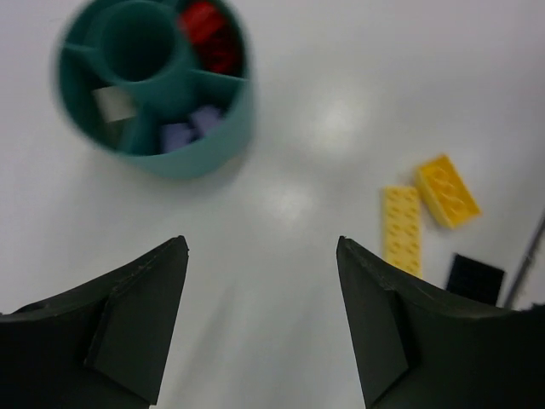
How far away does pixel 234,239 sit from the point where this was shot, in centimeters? 31.6 centimeters
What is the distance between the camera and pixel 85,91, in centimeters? 27.2 centimeters
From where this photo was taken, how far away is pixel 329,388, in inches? 11.5 inches
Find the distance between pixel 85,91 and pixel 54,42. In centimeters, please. 14.8 centimeters
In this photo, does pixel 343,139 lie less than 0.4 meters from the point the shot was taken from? Yes
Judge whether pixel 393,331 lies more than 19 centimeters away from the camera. No
